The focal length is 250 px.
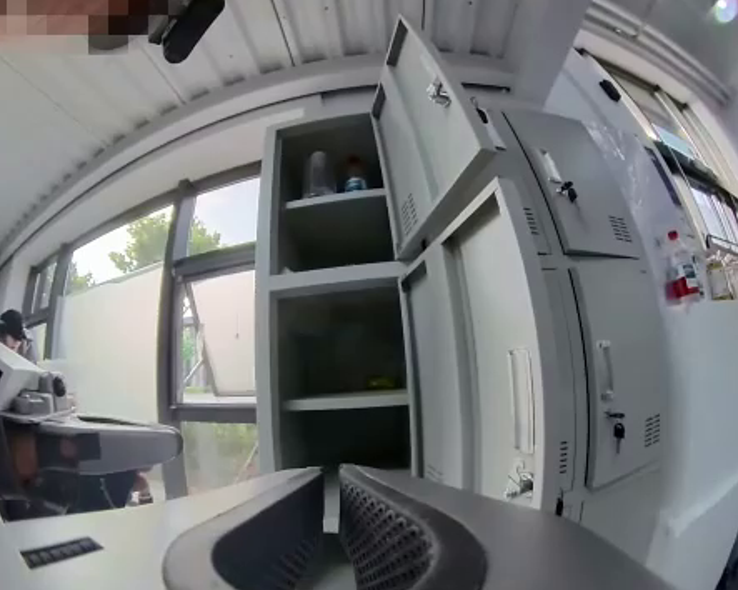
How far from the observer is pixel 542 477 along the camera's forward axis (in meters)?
0.15

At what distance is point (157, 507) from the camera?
41 millimetres

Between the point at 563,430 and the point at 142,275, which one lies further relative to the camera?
the point at 142,275

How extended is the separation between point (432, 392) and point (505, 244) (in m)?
0.23

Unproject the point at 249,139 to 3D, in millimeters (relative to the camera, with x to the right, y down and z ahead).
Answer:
(-688, -972, 1348)

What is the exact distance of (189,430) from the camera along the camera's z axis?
108.9cm

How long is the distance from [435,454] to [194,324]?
1535 mm

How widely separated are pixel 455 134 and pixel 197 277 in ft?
5.05

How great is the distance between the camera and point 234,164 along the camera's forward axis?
1.49 m

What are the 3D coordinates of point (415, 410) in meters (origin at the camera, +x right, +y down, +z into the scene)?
(0.080, 0.187, 0.384)

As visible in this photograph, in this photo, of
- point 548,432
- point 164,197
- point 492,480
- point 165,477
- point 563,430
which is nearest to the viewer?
point 548,432

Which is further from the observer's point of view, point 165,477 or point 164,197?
point 164,197

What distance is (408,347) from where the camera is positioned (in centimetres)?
41.7

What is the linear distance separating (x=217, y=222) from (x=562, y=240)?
172.2 cm

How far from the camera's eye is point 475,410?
260 mm

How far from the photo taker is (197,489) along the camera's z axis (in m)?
0.98

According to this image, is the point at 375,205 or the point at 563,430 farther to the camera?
the point at 375,205

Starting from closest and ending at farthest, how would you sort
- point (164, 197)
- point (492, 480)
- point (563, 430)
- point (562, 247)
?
point (492, 480), point (563, 430), point (562, 247), point (164, 197)

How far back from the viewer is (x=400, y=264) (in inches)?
18.36

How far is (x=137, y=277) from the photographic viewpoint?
1.37 m

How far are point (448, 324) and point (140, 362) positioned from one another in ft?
5.93

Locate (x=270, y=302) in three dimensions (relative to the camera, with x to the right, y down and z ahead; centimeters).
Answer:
(-18.6, 1.1, 45.8)

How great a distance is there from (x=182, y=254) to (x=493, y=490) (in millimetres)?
1802
